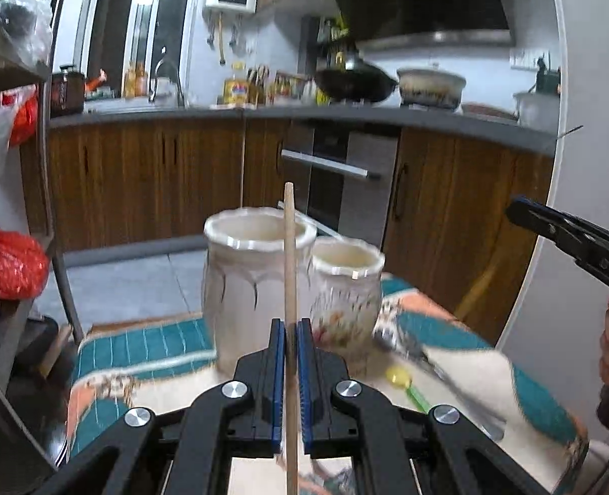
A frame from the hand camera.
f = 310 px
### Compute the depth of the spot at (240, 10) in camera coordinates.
It's 5.2 ft away.

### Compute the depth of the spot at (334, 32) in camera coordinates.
It's 4.8 ft away.

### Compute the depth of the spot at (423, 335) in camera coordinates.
It's 1.1 ft away.

